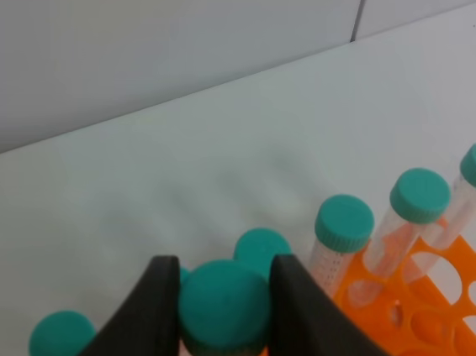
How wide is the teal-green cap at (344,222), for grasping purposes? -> 2.3 centimeters
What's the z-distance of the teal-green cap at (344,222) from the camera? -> Its depth is about 21.8 centimeters.
